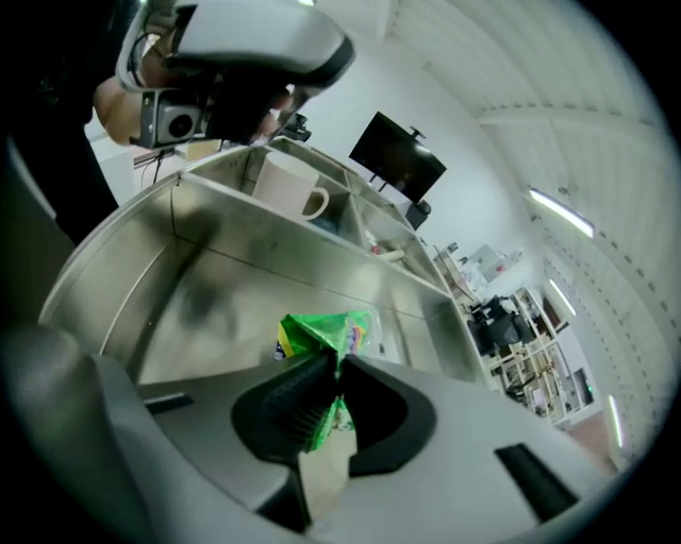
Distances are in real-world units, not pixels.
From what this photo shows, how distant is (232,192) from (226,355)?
0.496ft

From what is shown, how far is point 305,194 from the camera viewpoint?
23.2cm

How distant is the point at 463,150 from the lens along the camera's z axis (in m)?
1.73

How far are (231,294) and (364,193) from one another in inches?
21.99

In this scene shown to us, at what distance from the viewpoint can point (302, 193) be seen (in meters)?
0.23

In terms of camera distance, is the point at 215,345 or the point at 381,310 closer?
the point at 215,345

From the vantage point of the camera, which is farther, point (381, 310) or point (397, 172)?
point (397, 172)

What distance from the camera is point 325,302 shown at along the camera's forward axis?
0.21m

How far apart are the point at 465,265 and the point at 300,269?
3.14 m

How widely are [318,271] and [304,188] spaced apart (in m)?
0.13

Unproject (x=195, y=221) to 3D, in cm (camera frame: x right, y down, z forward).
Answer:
(-15.7, -5.3, 13.5)

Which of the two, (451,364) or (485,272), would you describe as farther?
(485,272)

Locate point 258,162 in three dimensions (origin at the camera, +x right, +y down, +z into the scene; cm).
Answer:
(-18.2, -24.2, 29.4)

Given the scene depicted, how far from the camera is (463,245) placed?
269.0 cm

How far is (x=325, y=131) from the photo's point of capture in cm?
200.0

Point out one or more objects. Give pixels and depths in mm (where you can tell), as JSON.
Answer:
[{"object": "steel floor", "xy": [202, 286], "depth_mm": 136}, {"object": "packet", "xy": [326, 334]}]

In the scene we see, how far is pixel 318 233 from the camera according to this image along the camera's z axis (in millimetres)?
162

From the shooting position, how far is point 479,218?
2279 mm
